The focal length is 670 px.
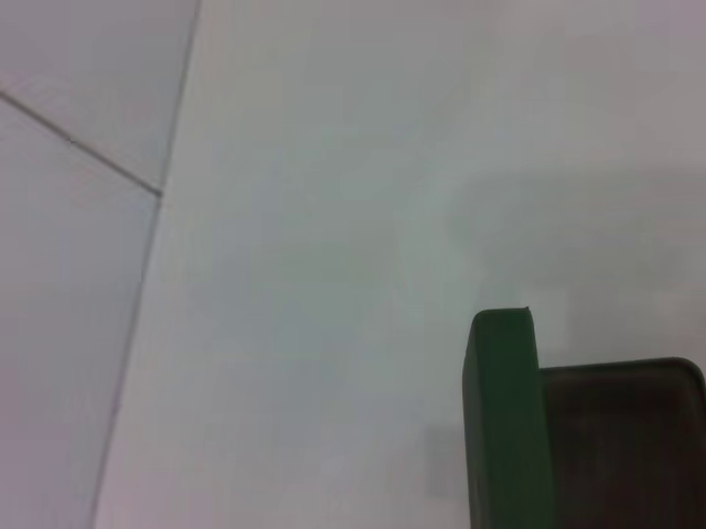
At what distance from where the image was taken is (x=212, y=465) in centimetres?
35.1

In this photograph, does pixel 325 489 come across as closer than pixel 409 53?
Yes

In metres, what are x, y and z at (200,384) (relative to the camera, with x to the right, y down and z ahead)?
(-0.082, 0.065, 0.378)

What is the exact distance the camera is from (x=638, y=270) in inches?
10.83

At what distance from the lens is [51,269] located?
0.360 m

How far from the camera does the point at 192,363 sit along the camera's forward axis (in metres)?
0.387

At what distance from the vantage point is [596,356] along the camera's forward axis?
27.1cm

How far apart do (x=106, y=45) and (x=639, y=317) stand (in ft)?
1.091

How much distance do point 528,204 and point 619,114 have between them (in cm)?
5.6

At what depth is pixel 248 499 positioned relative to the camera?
33.1 centimetres

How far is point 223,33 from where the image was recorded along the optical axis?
1.637 feet

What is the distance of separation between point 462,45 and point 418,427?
8.29 inches

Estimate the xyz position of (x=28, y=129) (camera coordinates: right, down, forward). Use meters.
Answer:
(-0.167, -0.073, 0.356)

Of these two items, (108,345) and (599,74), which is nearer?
(599,74)

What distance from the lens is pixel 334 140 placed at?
1.303 feet

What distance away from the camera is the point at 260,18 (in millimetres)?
483

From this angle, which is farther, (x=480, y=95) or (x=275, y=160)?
(x=275, y=160)

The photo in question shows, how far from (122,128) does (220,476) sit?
216mm

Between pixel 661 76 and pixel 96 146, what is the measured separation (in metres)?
0.300

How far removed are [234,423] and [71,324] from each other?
0.104m

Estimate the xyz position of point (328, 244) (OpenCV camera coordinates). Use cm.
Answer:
(-1.0, -1.3, 36.8)
